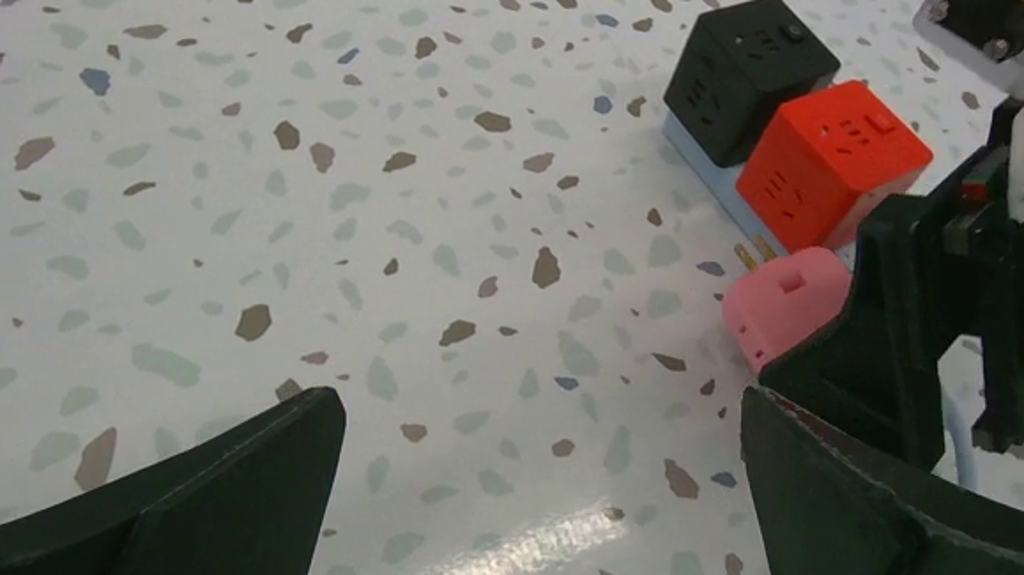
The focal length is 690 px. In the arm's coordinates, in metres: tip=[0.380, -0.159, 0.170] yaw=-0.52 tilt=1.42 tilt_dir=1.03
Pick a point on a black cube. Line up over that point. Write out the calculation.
Black cube: at (752, 57)
Spot straight below the gripper: (488, 558)
Gap right in the picture ≈ 0.111 m
Gap up in the picture ≈ 0.224 m
Picture right, in the arm's axes = (cos(yaw), sin(yaw)) = (cos(-0.52), sin(-0.52)) = (0.868, -0.497)
Picture up, in the arm's axes = (-sin(yaw), cos(yaw)) = (0.497, 0.868)
Move = gap right · picture right + gap up · picture up = 0.111 · (0.868, -0.497) + 0.224 · (0.497, 0.868) = (0.208, 0.139) m
Goal = tip + move = (0.380, -0.159) + (0.208, 0.139) = (0.588, -0.020) m
Length of the move = √(0.208² + 0.139²) = 0.250 m
Lined up before moving (within 0.02 m)? 0.250 ≥ 0.02, so no
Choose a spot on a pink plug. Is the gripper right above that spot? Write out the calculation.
Pink plug: at (791, 296)
Spot straight below the gripper: (488, 558)
Gap right in the picture ≈ 0.125 m
Gap up in the picture ≈ 0.105 m
Picture right, in the arm's axes = (cos(yaw), sin(yaw)) = (cos(-0.52), sin(-0.52)) = (0.868, -0.497)
Picture up, in the arm's axes = (-sin(yaw), cos(yaw)) = (0.497, 0.868)
Move = gap right · picture right + gap up · picture up = 0.125 · (0.868, -0.497) + 0.105 · (0.497, 0.868) = (0.161, 0.029) m
Goal = tip + move = (0.380, -0.159) + (0.161, 0.029) = (0.541, -0.130) m
Length of the move = √(0.161² + 0.029²) = 0.164 m
Lined up (within 0.02 m)? 0.164 ≥ 0.02, so no
